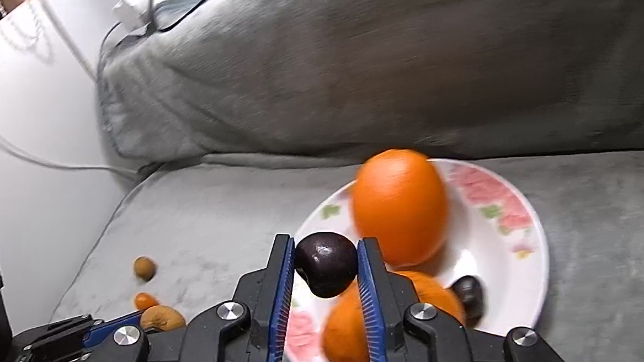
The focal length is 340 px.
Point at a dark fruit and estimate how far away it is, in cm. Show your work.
Location: (326, 264)
Edges: (308, 235), (346, 287)
Size in pixels = √((346 − 308)² + (287 − 235)²) = 64 px
True size ≈ 2.4 cm
Distance = focal length × true size ÷ size in pixels = 340 × 2.4 ÷ 64 = 12.8 cm
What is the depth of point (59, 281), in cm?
40.6
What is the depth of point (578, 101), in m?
0.192
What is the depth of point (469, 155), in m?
0.270
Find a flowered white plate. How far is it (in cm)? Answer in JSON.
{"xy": [495, 244], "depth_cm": 19.3}
